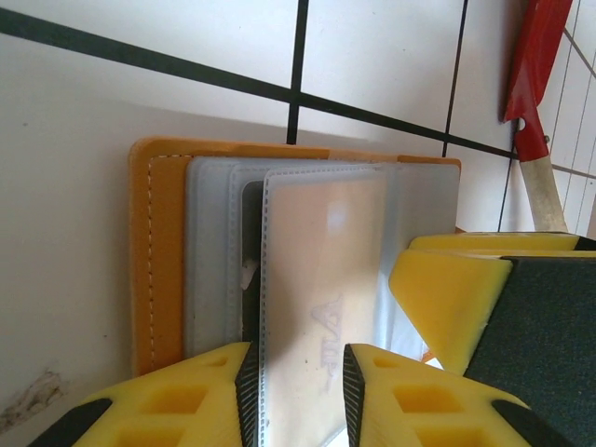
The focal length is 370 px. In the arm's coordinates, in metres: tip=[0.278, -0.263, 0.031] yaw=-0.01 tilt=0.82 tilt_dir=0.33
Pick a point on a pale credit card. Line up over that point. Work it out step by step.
Pale credit card: at (321, 270)
Spot straight below the gripper: (286, 351)
Offset right in the image ≈ 0.014 m
Offset up in the image ≈ 0.019 m
Image right, in the arm's axes = (cos(yaw), sin(yaw)) = (cos(-0.01), sin(-0.01)) = (1.000, -0.010)
Image up, in the arm's axes = (-sin(yaw), cos(yaw)) = (0.010, 1.000)
Move = offset right · image right + offset up · image up = 0.014 · (1.000, -0.010) + 0.019 · (0.010, 1.000) = (0.014, 0.019) m
Target = tip + move = (0.278, -0.263) + (0.014, 0.019) = (0.292, -0.244) m
Length of the move = √(0.014² + 0.019²) = 0.024 m
Lined up before the move (within 0.02 m)? 0.024 ≥ 0.02, so no
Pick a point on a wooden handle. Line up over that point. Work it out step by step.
Wooden handle: at (544, 197)
Spot straight below the gripper: (286, 351)
Offset right in the image ≈ 0.220 m
Offset up in the image ≈ 0.020 m
Image right, in the arm's axes = (cos(yaw), sin(yaw)) = (cos(-0.01), sin(-0.01)) = (1.000, -0.010)
Image up, in the arm's axes = (-sin(yaw), cos(yaw)) = (0.010, 1.000)
Move = offset right · image right + offset up · image up = 0.220 · (1.000, -0.010) + 0.020 · (0.010, 1.000) = (0.220, 0.018) m
Target = tip + move = (0.278, -0.263) + (0.220, 0.018) = (0.498, -0.245) m
Length of the move = √(0.220² + 0.018²) = 0.221 m
Lined up before the move (within 0.02 m)? 0.221 ≥ 0.02, so no
